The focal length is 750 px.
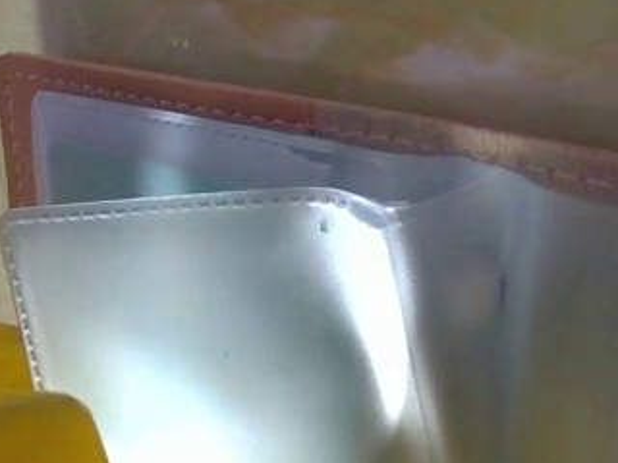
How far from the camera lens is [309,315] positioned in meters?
0.08

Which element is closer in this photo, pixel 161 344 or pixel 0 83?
pixel 161 344

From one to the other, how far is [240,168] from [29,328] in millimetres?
40

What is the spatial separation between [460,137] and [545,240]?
14 mm

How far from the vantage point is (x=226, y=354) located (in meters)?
0.09

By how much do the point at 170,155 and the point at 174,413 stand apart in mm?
34

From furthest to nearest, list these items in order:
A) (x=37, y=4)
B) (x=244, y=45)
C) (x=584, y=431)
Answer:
(x=37, y=4) → (x=244, y=45) → (x=584, y=431)

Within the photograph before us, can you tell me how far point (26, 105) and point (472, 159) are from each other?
7.4 cm

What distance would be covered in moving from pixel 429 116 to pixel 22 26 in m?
0.07

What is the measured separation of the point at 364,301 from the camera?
79mm

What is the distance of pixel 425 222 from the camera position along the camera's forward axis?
0.07m

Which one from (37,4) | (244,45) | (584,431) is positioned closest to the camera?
(584,431)

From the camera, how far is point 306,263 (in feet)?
0.27

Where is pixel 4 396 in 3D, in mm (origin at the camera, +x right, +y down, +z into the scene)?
(-32, 17, 78)

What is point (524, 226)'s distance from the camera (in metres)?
0.07

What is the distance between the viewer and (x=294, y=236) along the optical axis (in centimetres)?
8.1

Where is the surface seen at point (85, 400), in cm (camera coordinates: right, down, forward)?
(-3.1, 2.4, 10.6)

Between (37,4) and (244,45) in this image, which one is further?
(37,4)

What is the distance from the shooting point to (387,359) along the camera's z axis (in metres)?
0.08

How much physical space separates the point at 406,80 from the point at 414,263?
0.02 meters

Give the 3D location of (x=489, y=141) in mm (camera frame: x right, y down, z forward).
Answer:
(18, -9, 75)

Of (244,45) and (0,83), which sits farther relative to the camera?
(0,83)

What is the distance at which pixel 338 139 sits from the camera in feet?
0.28
